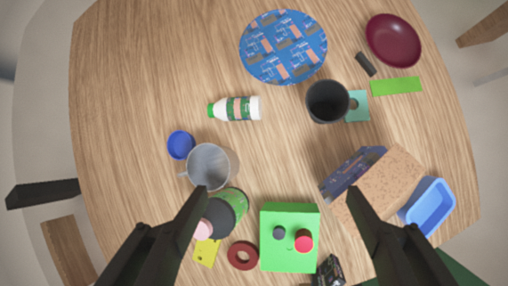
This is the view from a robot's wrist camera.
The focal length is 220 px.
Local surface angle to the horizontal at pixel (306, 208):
89°
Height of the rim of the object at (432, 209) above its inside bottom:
4 cm
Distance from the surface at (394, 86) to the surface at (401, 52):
9 cm
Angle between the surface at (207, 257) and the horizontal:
0°
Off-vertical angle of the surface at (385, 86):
90°
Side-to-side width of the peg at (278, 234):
2 cm
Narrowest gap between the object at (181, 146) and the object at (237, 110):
6 cm
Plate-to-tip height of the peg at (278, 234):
2 cm
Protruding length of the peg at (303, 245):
4 cm
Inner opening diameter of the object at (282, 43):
18 cm
